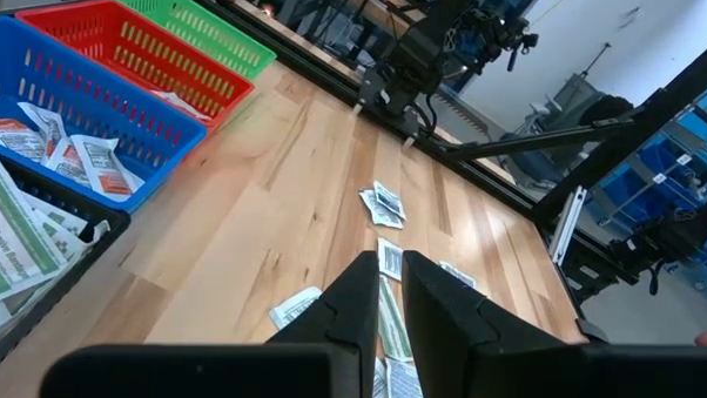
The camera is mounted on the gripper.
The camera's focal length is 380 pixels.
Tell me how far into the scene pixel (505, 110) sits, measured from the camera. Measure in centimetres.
around 409.2 cm
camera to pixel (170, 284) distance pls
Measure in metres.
around 0.250 m
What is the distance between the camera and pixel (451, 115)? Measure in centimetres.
around 387.7 cm
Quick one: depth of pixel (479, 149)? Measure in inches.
around 26.5 in
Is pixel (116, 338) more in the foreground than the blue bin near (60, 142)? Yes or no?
yes
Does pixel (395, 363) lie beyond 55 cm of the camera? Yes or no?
no
